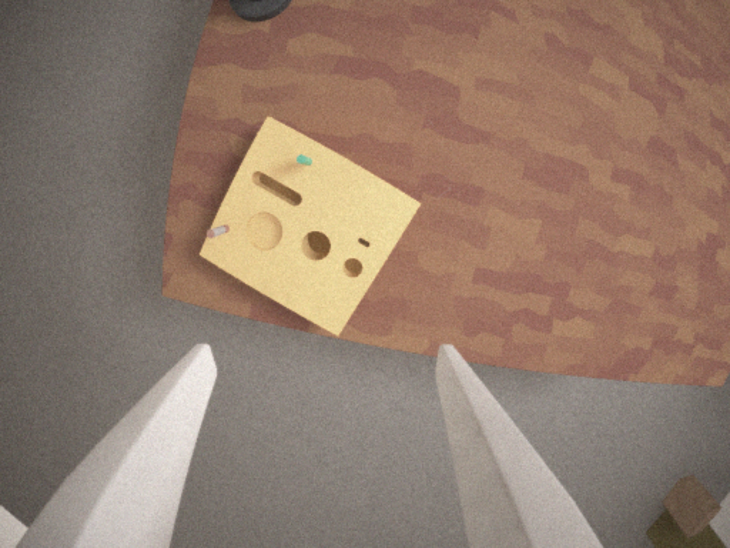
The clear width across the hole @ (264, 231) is 45 mm.
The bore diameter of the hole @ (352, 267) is 23 mm.
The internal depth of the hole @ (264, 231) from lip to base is 10 mm.
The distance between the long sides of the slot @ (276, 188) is 16 mm.
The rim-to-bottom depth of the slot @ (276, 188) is 30 mm.
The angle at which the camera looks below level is 75°.
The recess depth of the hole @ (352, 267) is 23 mm.
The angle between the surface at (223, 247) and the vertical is 90°.
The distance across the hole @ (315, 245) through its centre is 34 mm.
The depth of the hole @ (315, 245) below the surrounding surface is 44 mm.
